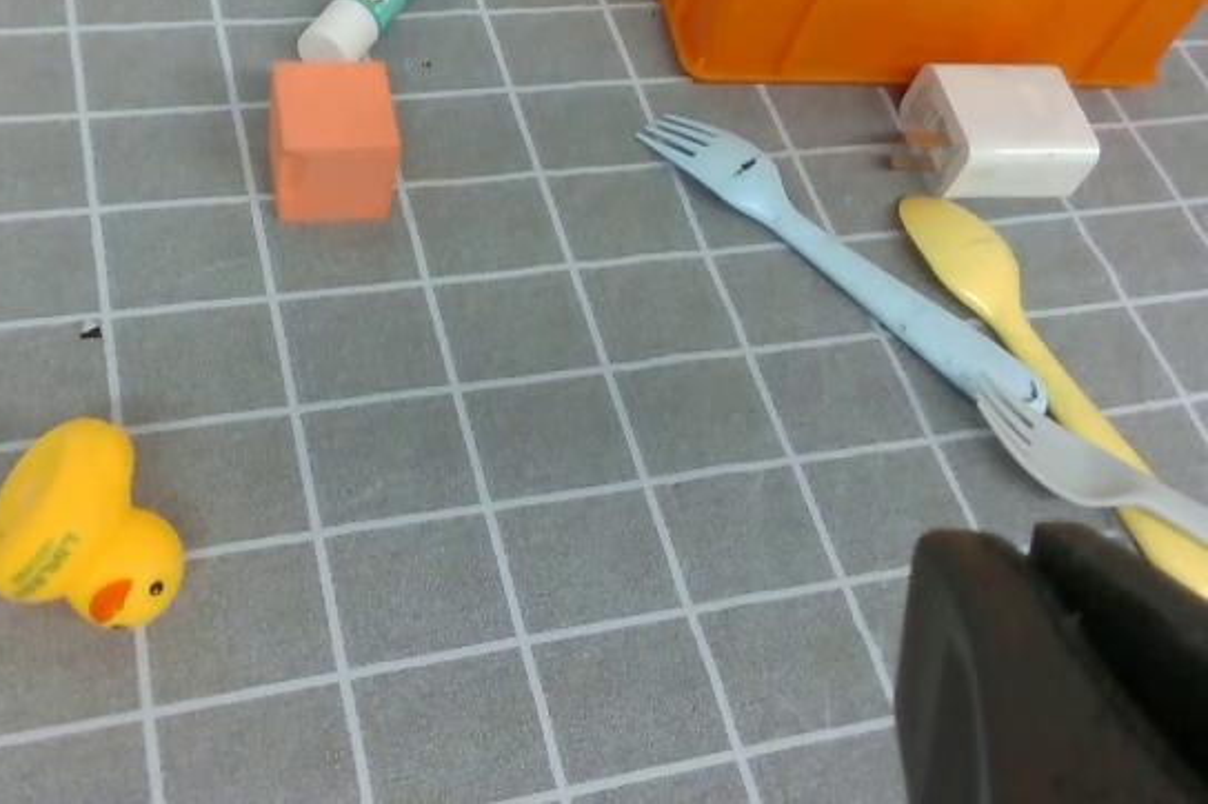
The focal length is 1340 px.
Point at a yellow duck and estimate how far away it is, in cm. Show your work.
Location: (65, 531)
Endpoints: (68, 602), (118, 429)
Apparent span = √((118 − 68)² + (602 − 429)²) = 180 px
Real span ≈ 4.3 cm
Depth = focal length × real span / apparent span = 1340 × 4.3 / 180 = 32.0 cm
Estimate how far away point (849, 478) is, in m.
0.41
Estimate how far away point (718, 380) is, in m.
0.43
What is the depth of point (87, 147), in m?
0.44
